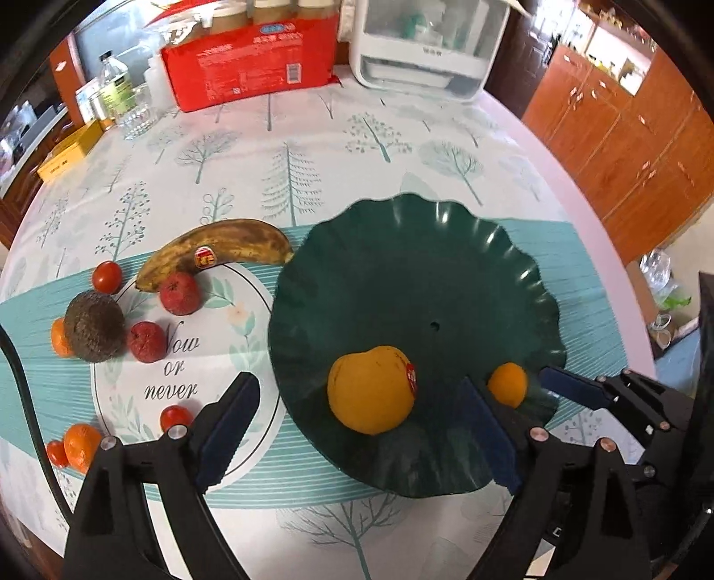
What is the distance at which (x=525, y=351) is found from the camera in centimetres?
19.8

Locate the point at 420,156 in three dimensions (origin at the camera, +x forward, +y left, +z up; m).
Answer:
(0.306, -0.082, 0.185)

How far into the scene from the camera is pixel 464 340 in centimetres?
20.3

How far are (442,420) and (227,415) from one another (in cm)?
14.9

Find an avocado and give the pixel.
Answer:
[94, 327]

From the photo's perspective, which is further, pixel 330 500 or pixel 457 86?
pixel 457 86

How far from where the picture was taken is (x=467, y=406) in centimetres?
10.0

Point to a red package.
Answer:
(254, 59)

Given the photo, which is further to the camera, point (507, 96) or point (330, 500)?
point (507, 96)

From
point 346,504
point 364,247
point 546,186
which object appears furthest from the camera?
point 546,186

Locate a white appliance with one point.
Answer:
[423,45]

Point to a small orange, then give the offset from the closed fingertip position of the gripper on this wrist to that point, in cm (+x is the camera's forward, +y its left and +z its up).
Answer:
(508, 383), offset (3.8, -10.9, -2.3)

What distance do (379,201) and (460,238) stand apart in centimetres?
8.1

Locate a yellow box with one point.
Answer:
[67,149]

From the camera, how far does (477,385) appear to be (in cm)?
9.9

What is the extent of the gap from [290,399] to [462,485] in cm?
12.7

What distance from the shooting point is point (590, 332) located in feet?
0.751

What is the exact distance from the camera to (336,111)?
1.113 feet

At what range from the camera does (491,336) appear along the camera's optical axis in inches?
8.08

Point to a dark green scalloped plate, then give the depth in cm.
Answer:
(402, 268), 22.2 cm

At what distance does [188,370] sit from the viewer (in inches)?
7.10

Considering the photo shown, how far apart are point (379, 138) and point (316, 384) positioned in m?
0.308

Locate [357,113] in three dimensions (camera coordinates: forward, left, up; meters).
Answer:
(0.341, -0.003, 0.283)
